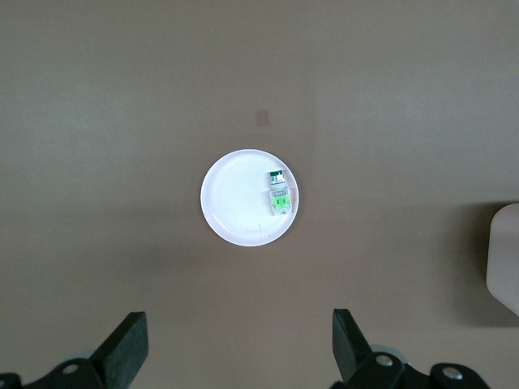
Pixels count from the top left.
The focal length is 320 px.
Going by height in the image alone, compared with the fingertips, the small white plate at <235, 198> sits higher.
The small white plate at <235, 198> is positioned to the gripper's left.
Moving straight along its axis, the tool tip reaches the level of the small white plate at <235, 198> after 44.5 centimeters.
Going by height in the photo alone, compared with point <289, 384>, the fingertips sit higher.
